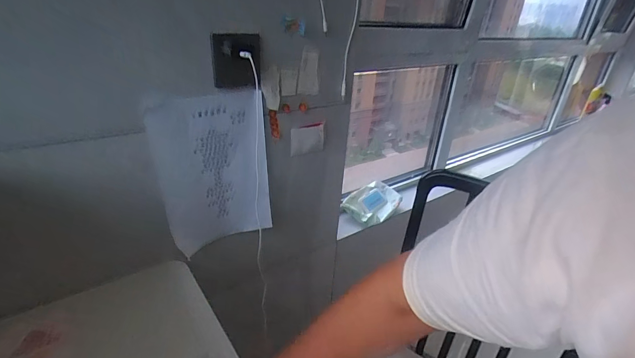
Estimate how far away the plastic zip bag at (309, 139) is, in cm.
74.6
